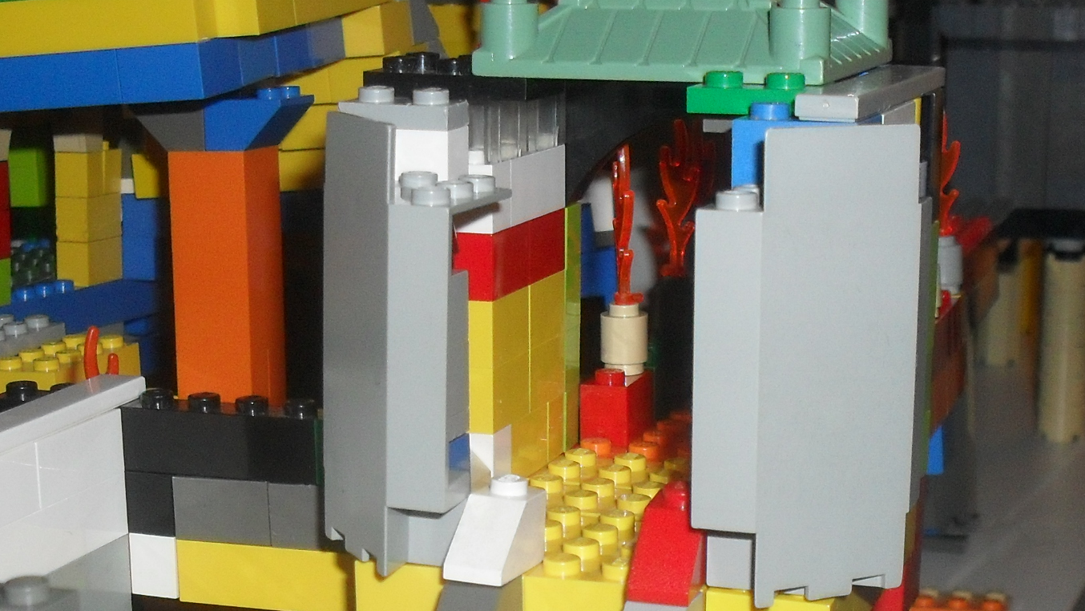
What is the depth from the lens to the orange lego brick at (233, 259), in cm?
41.3
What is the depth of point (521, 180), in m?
0.30
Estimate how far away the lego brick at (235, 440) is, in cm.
31.7
